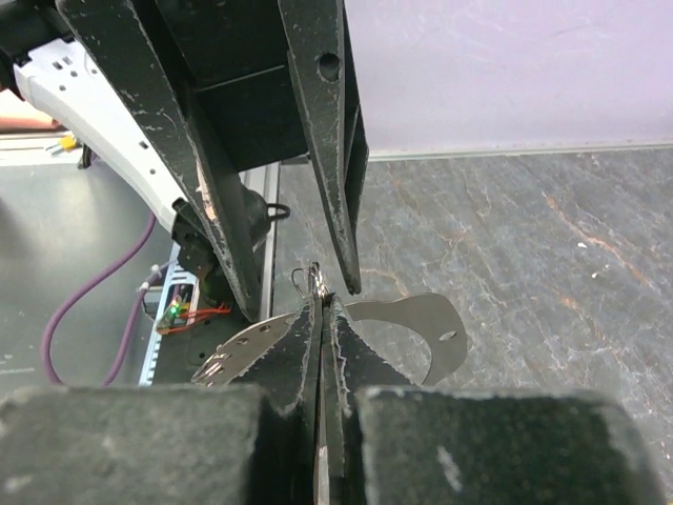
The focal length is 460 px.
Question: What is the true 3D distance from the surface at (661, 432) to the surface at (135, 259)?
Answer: about 587 millimetres

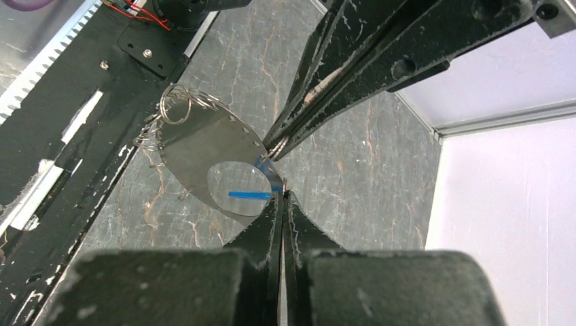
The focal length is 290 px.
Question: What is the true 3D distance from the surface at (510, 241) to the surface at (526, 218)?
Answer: about 62 millimetres

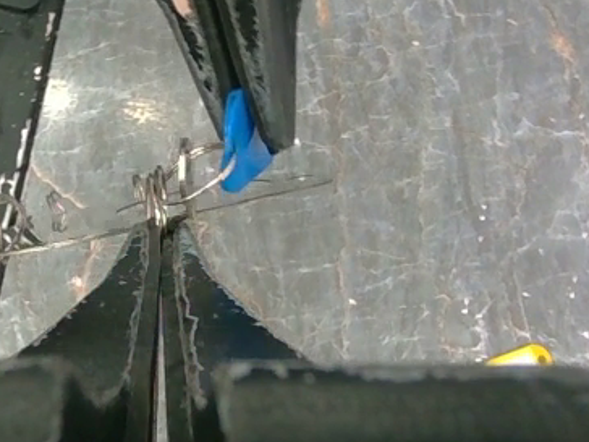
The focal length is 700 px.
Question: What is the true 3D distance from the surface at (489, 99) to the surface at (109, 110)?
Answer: about 251 millimetres

